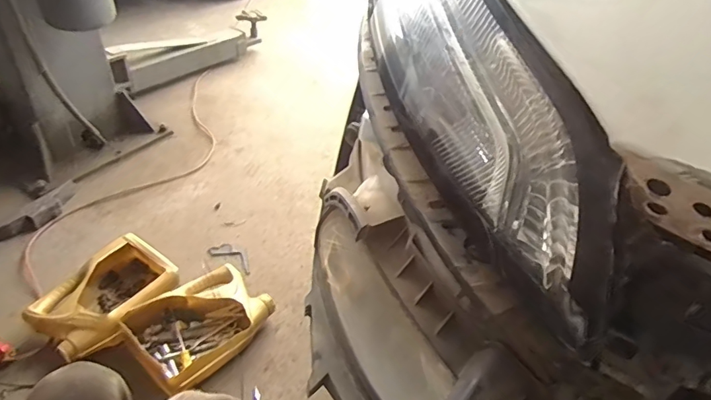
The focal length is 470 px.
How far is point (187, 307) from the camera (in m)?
1.069
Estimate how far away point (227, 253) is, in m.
1.328
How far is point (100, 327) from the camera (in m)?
1.081
